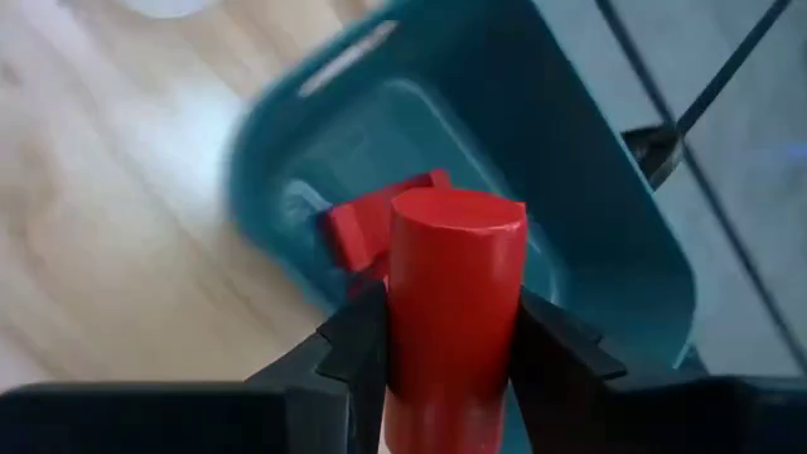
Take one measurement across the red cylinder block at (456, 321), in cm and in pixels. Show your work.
Physical size ≈ 2.6 cm
Endpoints: (390, 319), (513, 324)
Size in pixels = sqrt((513 - 390)^2 + (324 - 319)^2) = 123 px
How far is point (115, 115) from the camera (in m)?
0.171
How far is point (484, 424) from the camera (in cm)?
8.9
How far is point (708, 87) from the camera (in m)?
1.706
